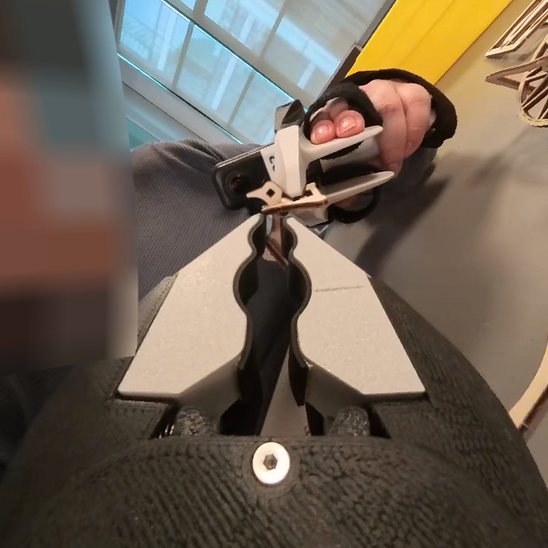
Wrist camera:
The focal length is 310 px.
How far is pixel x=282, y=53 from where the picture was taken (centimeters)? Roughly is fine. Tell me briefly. Pixel x=282, y=53 sits about 254 centimetres away.
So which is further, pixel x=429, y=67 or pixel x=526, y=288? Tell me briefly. Pixel x=429, y=67 is further away.
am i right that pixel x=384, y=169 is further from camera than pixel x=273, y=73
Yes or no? no
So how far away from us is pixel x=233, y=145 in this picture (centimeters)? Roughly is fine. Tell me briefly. About 44 centimetres from the camera.
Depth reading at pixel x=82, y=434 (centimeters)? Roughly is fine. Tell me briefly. Close to 6 centimetres.
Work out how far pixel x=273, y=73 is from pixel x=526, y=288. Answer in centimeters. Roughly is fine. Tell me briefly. Looks like 317 centimetres.
